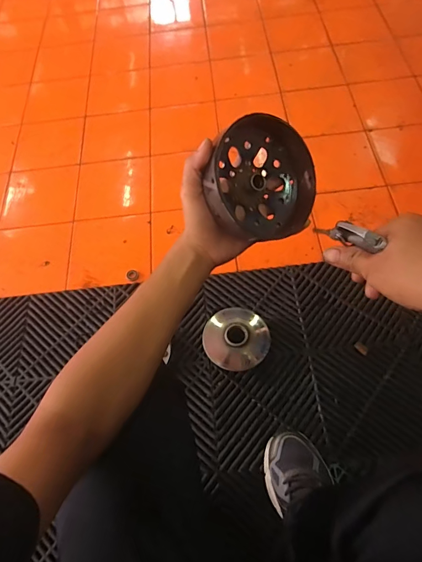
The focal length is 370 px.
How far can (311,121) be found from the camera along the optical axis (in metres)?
1.03

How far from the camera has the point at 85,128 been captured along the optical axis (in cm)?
108.6

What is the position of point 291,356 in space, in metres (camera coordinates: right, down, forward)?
(0.161, 0.153, 0.750)

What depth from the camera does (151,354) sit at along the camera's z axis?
0.39 metres

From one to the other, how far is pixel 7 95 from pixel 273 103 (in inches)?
32.04

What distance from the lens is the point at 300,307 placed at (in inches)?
31.51

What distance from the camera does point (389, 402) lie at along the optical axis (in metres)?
0.70

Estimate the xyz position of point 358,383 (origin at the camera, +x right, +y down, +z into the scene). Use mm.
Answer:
(287, 199, 725)

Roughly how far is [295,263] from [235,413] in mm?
348

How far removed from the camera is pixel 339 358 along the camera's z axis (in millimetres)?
747

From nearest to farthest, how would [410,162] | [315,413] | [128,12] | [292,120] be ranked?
1. [315,413]
2. [410,162]
3. [292,120]
4. [128,12]

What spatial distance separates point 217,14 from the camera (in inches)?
49.58

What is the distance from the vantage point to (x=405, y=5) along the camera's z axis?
120.3 cm

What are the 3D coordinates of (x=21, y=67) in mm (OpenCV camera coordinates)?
(-616, -696, 1215)

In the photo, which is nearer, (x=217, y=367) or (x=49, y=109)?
(x=217, y=367)

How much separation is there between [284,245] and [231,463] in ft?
1.52

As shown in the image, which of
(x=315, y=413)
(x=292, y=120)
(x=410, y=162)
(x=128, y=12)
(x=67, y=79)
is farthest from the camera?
(x=128, y=12)

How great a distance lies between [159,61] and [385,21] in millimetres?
722

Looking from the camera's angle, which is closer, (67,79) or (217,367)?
(217,367)

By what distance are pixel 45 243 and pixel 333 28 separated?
1104 mm

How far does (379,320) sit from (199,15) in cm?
116.5

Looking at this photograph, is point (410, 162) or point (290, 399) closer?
point (290, 399)

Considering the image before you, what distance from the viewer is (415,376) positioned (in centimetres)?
70.2
